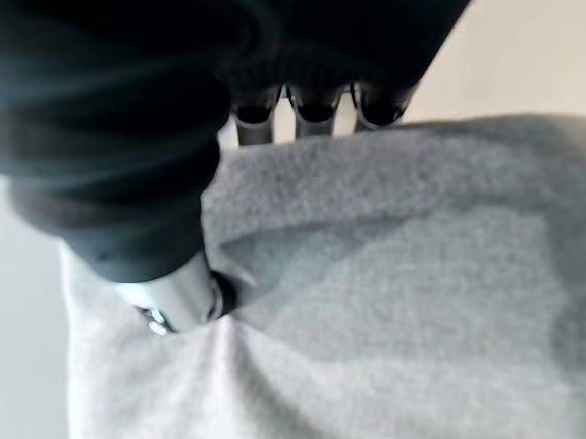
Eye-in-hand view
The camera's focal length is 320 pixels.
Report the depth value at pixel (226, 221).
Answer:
Pixel (226, 221) has a depth from the camera of 10.9cm.
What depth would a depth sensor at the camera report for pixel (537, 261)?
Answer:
Looking through the camera, pixel (537, 261) is about 8.9cm away.
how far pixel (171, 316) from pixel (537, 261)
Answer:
From pixel (171, 316) to pixel (537, 261) it is 10.1cm.
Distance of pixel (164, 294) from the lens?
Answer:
Relative to the camera, pixel (164, 294) sits at a depth of 7.9cm.
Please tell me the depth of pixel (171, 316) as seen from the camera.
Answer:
Seen from the camera, pixel (171, 316) lies at a depth of 8.5cm.
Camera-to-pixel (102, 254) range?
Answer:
Pixel (102, 254) has a depth from the camera of 6.6cm.
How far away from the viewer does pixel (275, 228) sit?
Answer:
In camera coordinates, pixel (275, 228) has a depth of 10.7cm.
